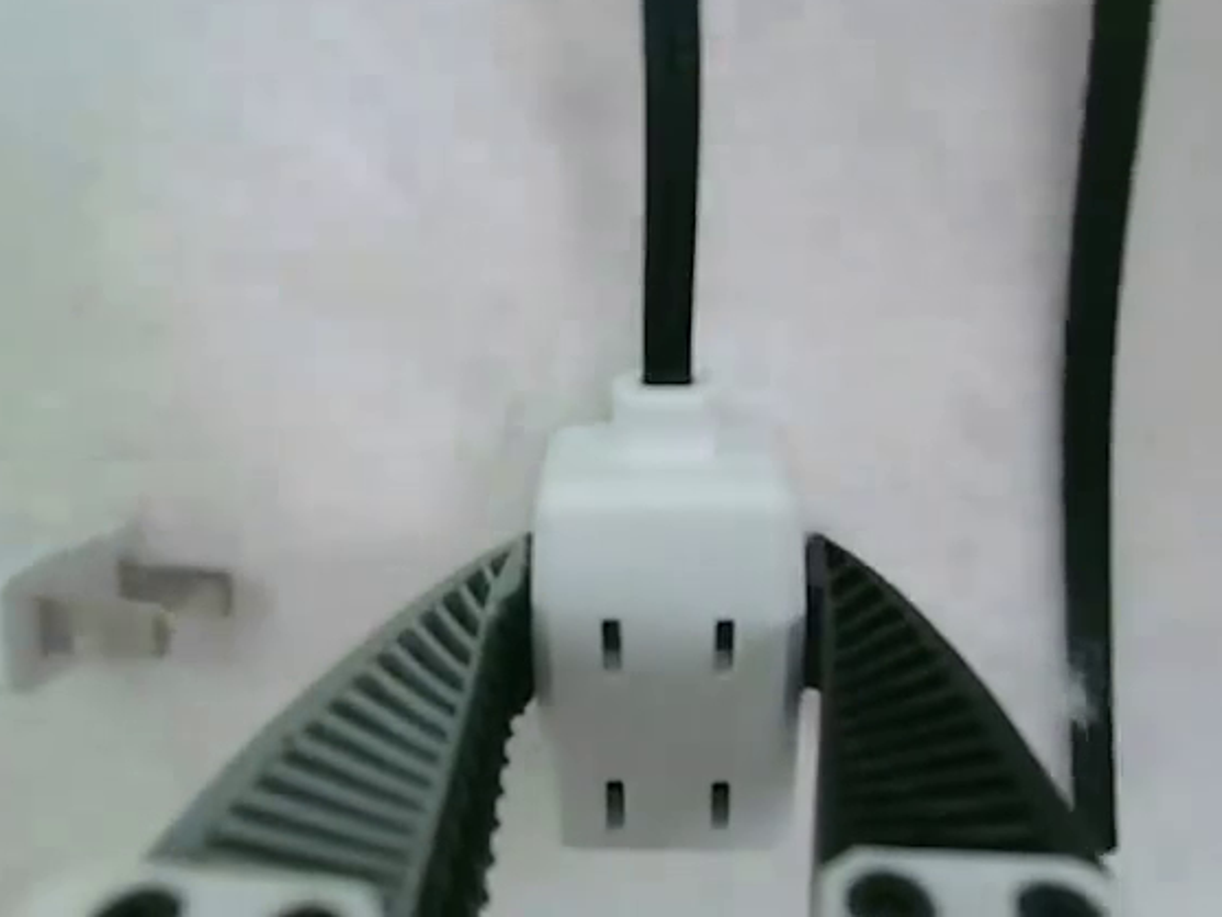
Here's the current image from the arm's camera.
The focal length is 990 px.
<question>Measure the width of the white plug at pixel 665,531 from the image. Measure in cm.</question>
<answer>2.8 centimetres.</answer>
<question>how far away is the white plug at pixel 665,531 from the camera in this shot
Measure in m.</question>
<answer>0.100 metres.</answer>
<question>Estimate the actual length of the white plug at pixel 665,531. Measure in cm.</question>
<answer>5.1 centimetres.</answer>
